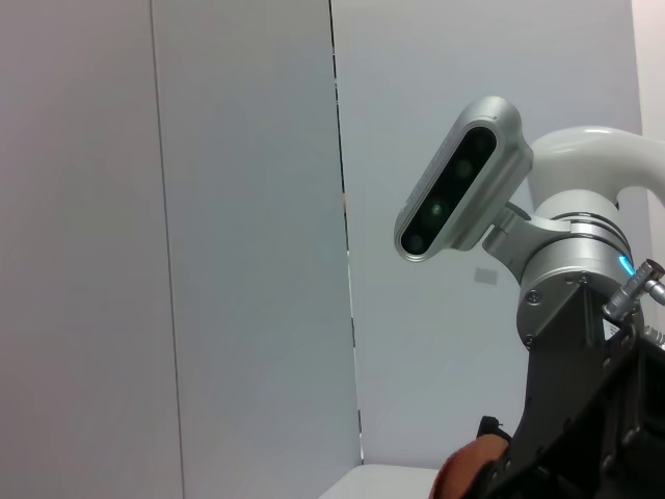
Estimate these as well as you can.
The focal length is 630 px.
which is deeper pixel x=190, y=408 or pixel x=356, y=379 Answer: pixel x=356, y=379
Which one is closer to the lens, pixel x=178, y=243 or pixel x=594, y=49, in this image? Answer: pixel x=178, y=243
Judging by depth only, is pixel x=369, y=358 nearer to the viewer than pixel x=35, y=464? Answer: no
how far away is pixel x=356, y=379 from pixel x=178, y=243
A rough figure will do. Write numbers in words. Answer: forty-six centimetres
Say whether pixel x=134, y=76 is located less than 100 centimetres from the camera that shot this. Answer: yes
